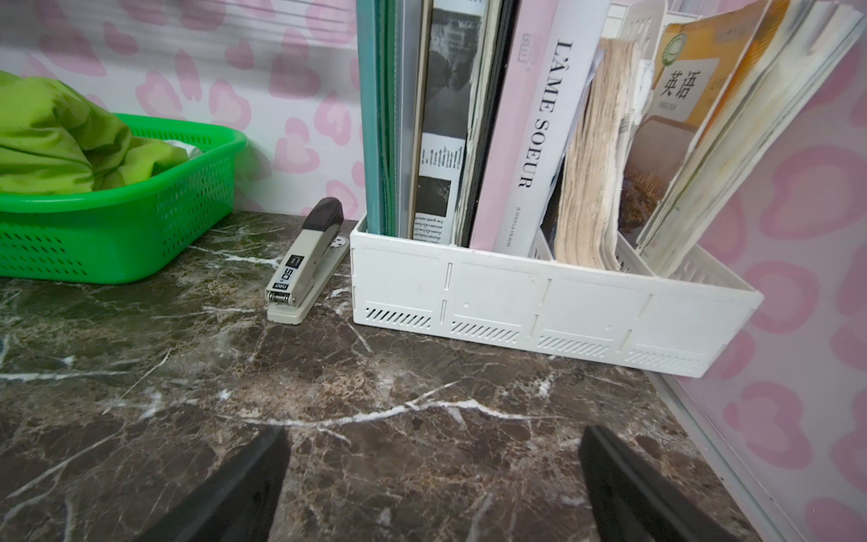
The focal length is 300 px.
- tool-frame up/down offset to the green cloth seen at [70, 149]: up: 63 millimetres
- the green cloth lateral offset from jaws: left: 275 millimetres
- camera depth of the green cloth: 229 millimetres
